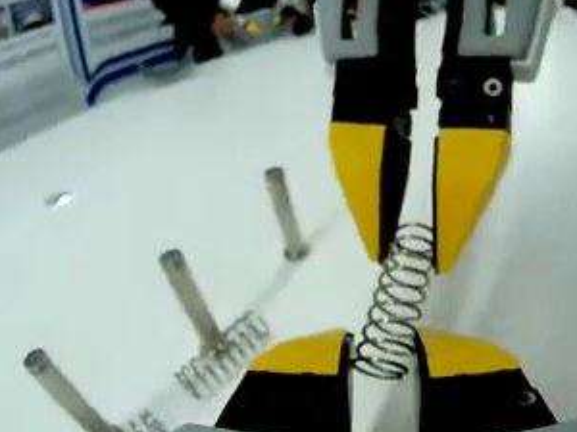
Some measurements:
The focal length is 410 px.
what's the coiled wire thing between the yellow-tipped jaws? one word Spring
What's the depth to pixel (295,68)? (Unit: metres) 0.817 m
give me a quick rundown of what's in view Two black grippers with yellow tips are meeting around a coiled metal spring over a white surface. To the left, three metal pegs stick up from the surface, and the two nearer ones have coils at their bases. Part of a blue-edged structure and some dark shapes show in the background at the top.
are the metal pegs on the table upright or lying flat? Standing upright
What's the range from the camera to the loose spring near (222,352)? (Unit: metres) 0.196 m
